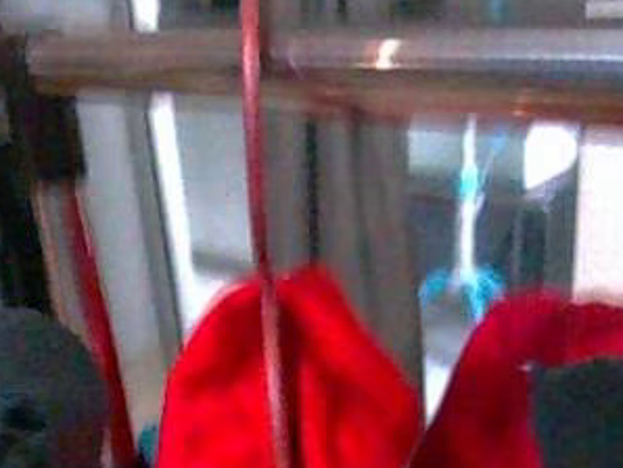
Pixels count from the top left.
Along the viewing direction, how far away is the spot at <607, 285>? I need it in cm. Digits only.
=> 68.5
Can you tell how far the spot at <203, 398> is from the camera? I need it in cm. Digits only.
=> 30.5
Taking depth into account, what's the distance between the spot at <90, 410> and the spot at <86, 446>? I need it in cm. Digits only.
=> 0.5
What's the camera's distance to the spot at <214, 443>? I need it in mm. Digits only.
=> 294
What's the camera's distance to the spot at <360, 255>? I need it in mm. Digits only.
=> 1115
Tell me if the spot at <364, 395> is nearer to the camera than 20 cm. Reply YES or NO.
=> NO
